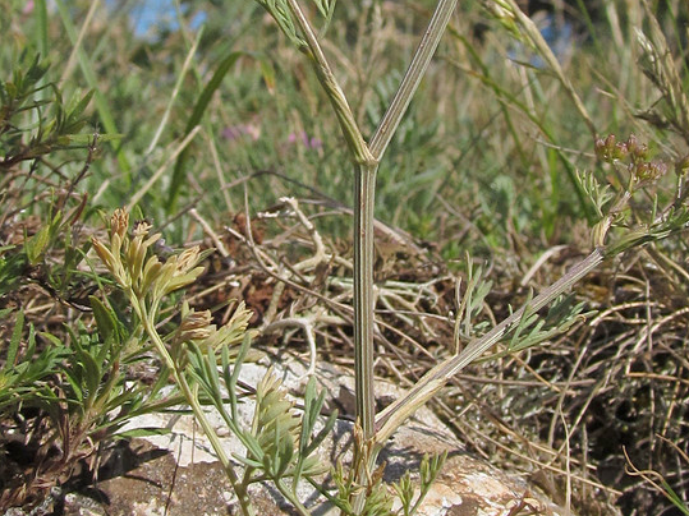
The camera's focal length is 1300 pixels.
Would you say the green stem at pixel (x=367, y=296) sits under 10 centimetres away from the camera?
no
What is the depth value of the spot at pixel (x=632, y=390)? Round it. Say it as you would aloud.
forty centimetres
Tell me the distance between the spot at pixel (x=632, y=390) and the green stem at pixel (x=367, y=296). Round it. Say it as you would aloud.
sixteen centimetres
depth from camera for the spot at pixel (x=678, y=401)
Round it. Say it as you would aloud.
thirty-eight centimetres
